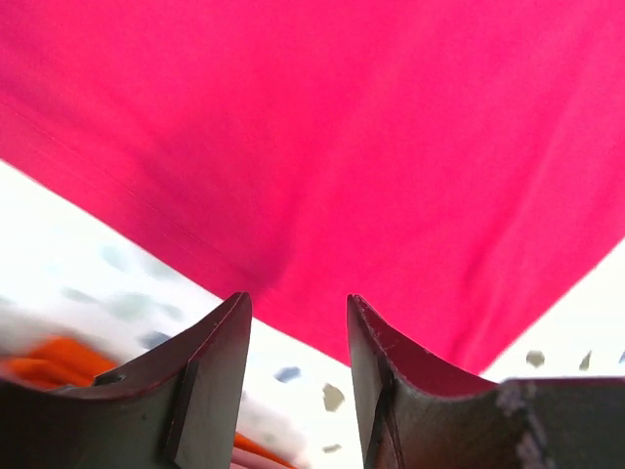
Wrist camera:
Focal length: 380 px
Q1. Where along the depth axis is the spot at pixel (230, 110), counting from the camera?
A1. Estimated at 167 mm.

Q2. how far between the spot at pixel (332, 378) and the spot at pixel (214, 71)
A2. roughly 183 mm

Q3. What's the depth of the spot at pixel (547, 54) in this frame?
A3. Looks like 186 mm.

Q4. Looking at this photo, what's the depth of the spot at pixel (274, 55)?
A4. 162 mm from the camera.

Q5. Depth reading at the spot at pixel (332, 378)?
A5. It's roughly 236 mm from the lens.

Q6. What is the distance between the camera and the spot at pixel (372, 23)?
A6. 165 mm from the camera.

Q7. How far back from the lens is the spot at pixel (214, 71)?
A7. The spot at pixel (214, 71) sits about 160 mm away.

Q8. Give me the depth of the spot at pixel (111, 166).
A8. 165 mm.

